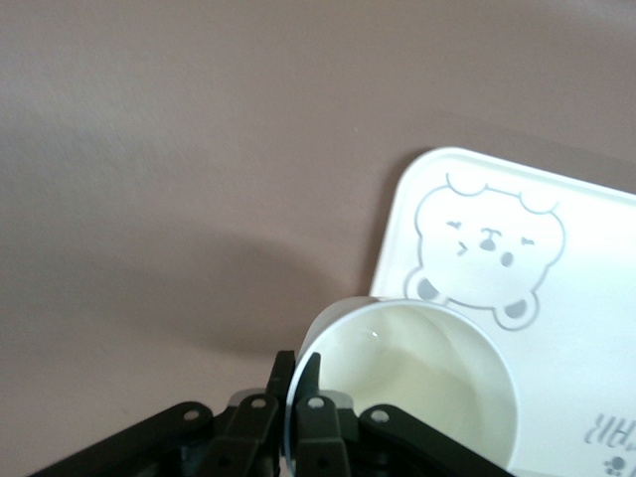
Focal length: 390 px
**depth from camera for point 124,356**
23.6 cm

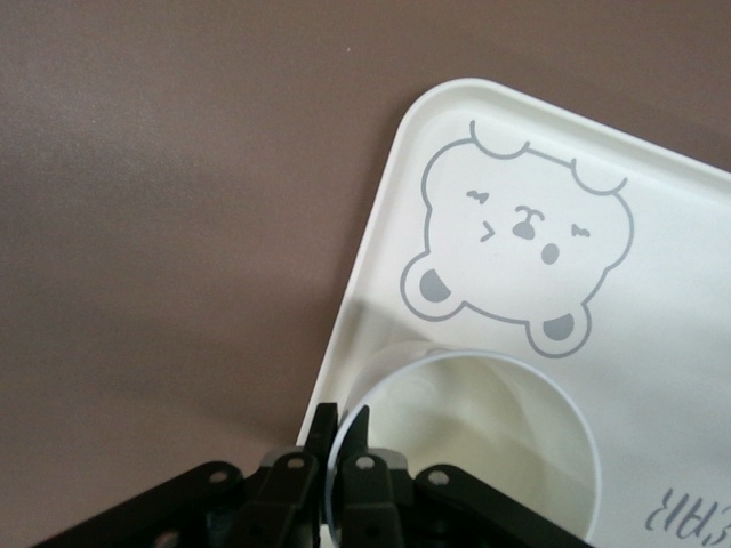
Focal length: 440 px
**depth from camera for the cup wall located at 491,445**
18.5 cm

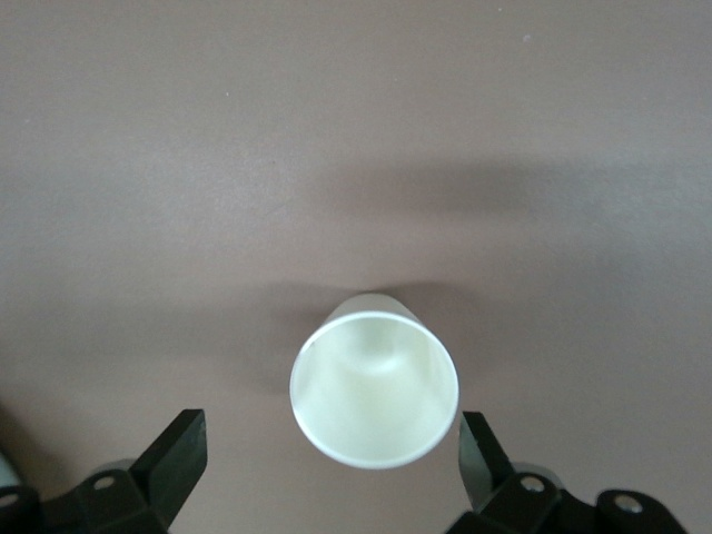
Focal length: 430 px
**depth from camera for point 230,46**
24.7 cm

